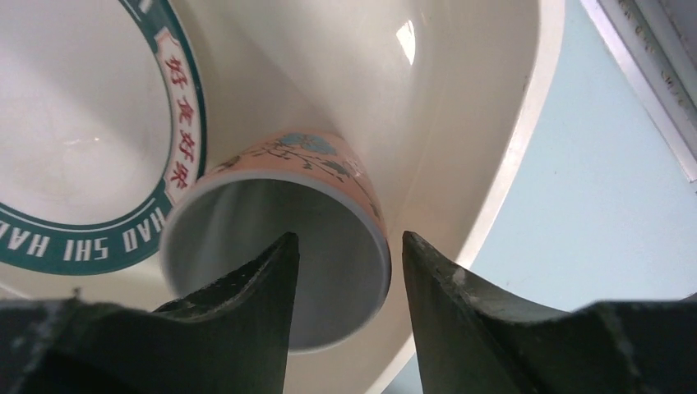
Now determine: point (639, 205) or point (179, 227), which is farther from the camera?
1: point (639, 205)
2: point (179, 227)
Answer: 1
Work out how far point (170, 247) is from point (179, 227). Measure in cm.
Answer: 0.8 cm
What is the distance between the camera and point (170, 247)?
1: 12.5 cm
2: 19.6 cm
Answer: 1
